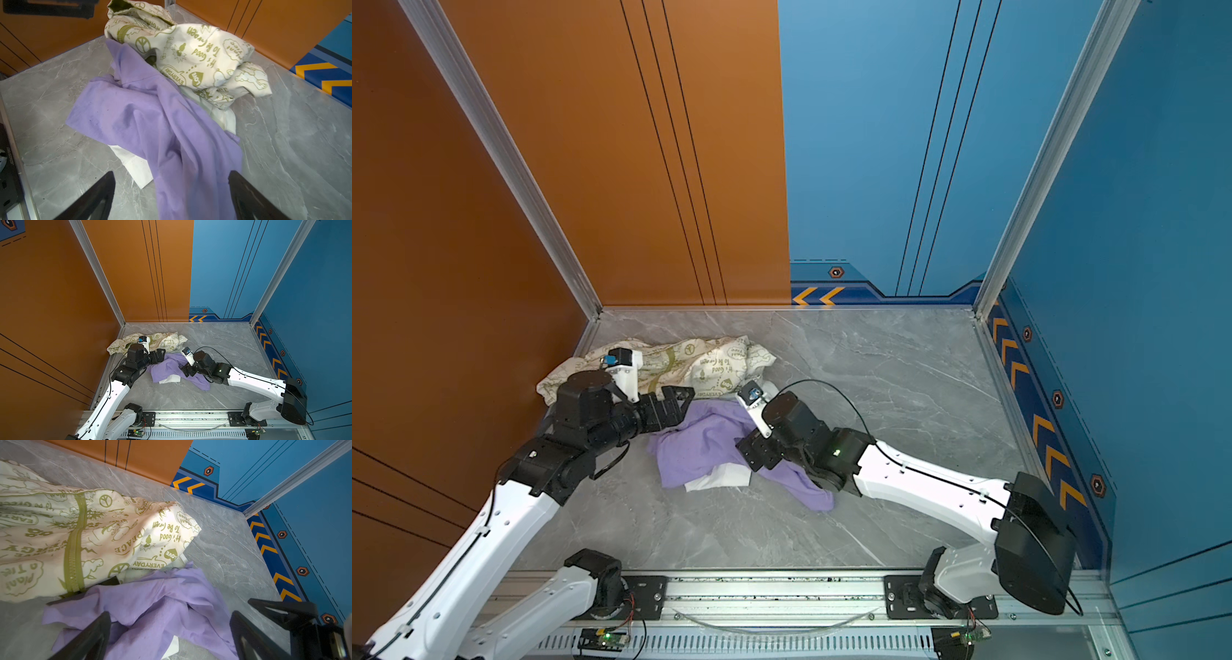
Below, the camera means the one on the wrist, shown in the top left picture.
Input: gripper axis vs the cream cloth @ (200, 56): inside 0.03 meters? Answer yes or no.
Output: No
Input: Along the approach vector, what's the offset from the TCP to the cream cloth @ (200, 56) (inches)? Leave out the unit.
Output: 6.5
